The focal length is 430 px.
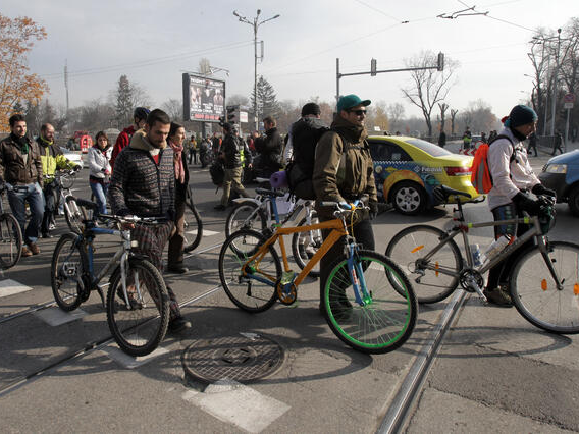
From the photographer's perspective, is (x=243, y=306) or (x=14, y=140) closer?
(x=243, y=306)

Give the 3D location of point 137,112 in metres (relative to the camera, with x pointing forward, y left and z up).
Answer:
(5.66, 2.02, 1.39)

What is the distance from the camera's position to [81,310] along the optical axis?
413 centimetres

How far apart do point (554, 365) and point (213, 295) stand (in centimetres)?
305

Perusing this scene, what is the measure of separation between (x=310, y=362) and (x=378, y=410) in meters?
0.68

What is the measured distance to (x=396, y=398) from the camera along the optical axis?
2.72m

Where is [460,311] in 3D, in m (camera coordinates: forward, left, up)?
(4.11, -1.62, -0.90)

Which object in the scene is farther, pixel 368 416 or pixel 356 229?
pixel 356 229

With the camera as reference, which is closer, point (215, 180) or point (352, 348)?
point (352, 348)

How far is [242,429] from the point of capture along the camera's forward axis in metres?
2.41

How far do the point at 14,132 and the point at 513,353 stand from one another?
6510mm

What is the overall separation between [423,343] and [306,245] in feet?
6.93

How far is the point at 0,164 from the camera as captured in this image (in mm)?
5765

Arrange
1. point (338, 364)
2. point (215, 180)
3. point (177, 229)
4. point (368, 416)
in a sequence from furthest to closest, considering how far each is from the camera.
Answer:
point (215, 180) → point (177, 229) → point (338, 364) → point (368, 416)

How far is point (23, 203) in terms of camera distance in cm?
609

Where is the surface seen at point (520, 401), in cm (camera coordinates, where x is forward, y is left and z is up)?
(267, -142, -114)

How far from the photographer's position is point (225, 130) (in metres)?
9.44

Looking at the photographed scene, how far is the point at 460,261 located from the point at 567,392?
1.43m

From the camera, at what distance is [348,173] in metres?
3.58

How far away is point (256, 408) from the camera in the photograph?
103 inches

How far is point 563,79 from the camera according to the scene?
52393 millimetres

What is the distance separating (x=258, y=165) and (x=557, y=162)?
5.88m

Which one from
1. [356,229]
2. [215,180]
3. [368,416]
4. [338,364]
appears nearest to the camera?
[368,416]
